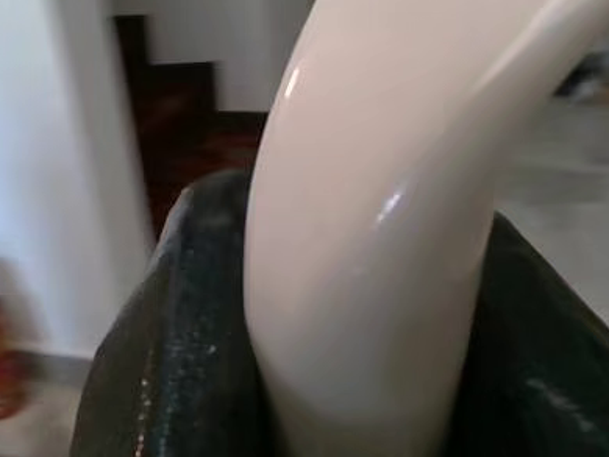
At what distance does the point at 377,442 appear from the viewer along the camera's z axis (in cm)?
6.2

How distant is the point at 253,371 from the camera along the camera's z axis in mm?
58

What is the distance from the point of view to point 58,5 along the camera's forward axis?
0.89 meters

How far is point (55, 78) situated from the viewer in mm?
910

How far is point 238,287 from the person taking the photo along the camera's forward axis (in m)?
0.06

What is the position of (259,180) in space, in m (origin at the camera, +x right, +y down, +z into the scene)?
(-0.004, -0.005, 0.059)

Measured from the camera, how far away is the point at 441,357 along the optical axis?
6.0 centimetres

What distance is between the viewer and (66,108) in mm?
929

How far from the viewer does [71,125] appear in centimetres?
94.3

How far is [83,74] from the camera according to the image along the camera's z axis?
959 mm
